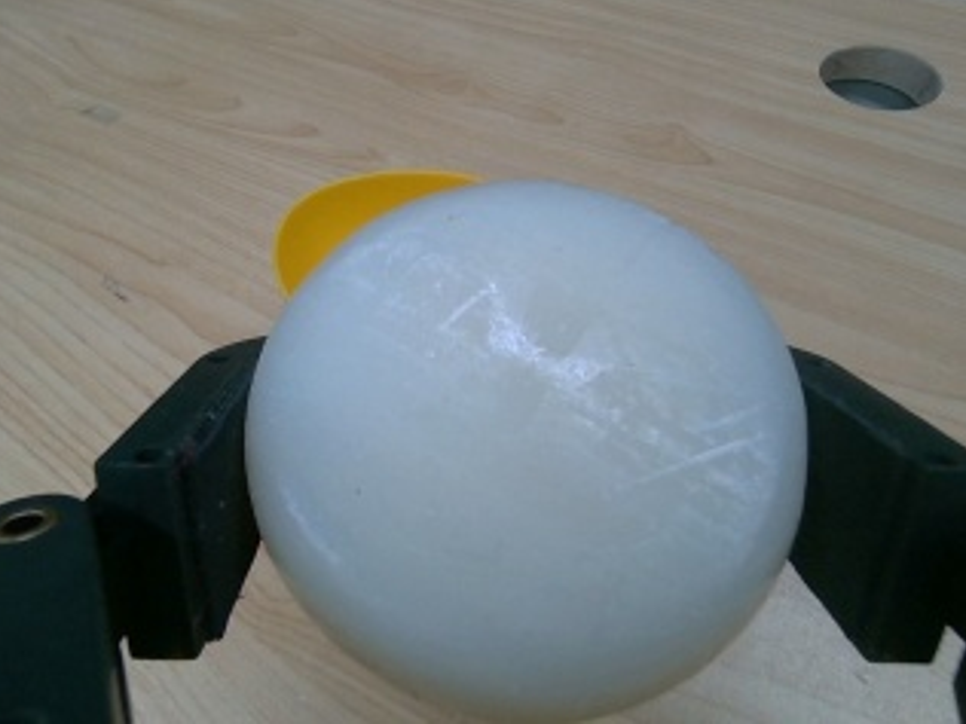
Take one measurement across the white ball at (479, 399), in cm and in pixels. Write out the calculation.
Real span: about 6.0 cm
Opposite edges: (334, 255), (723, 643)
Apparent span = sqrt((723 - 334)^2 + (643 - 255)^2) = 549 px
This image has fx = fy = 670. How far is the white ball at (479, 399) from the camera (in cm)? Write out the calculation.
Distance = focal length * real span / apparent span = 670 * 6.0 / 549 = 7.3 cm
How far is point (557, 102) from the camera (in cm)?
30.6
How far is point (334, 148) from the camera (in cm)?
30.0
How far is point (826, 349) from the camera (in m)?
0.219
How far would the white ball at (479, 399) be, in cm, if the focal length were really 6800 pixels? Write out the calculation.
Distance = focal length * real span / apparent span = 6800 * 6.0 / 549 = 74.3 cm
